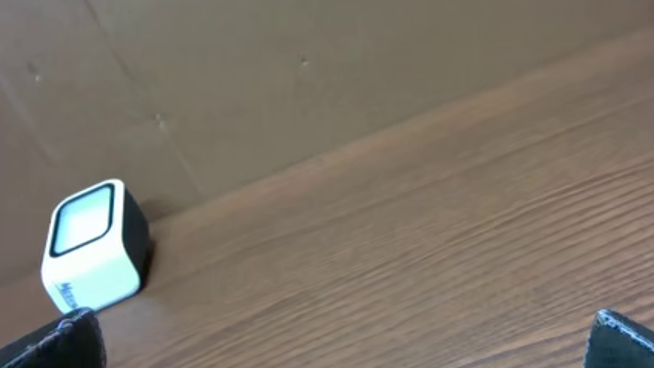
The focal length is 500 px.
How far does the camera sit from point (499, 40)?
58.5 centimetres

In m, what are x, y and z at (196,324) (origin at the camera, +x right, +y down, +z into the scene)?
(-0.111, 0.119, 0.437)

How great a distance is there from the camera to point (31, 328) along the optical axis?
1.790ft

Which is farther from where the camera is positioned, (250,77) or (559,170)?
(250,77)

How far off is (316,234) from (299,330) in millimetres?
120

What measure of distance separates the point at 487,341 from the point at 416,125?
337mm

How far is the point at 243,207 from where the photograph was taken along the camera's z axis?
593 mm

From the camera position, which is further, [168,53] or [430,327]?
[168,53]

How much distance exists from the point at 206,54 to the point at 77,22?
0.474ft

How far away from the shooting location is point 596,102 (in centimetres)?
48.1

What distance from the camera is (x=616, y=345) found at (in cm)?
8.5

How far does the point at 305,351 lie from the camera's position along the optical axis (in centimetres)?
35.9

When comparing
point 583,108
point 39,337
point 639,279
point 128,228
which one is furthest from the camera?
point 128,228

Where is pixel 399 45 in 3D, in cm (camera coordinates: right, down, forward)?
(8.6, -16.4, 58.1)

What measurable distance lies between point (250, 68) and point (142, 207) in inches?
9.36

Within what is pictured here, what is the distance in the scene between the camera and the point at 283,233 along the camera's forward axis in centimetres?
50.9

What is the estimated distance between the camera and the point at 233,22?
0.561 m

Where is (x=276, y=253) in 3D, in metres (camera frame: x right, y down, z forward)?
(-0.048, 0.065, 0.481)

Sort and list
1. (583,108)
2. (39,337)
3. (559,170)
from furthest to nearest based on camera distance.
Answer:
(583,108) > (559,170) > (39,337)

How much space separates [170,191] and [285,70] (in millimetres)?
222

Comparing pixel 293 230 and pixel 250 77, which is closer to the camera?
pixel 293 230

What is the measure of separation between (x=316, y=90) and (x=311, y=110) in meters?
0.026

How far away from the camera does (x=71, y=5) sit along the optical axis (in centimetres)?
54.4
